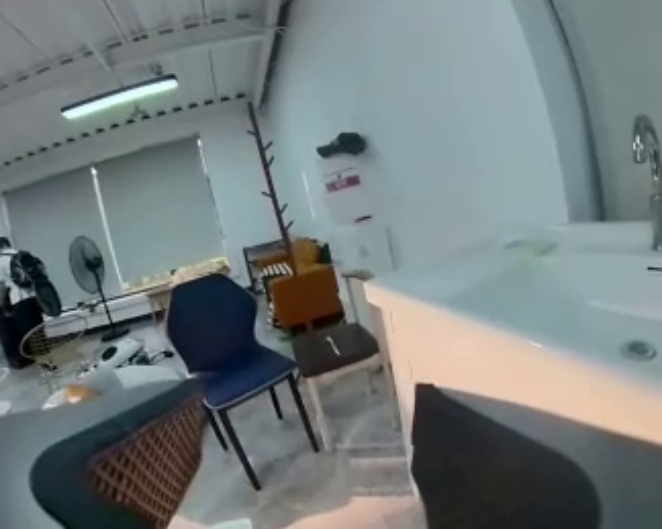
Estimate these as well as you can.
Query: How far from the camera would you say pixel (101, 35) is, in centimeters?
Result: It's about 178.8 centimeters away.
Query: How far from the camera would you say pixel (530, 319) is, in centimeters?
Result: It's about 58.1 centimeters away.
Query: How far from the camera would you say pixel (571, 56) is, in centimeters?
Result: It's about 64.7 centimeters away.
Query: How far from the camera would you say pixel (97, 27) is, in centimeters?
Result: It's about 167.8 centimeters away.
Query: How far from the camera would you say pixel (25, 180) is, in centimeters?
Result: It's about 321.0 centimeters away.
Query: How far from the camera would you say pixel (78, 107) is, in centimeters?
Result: It's about 215.6 centimeters away.
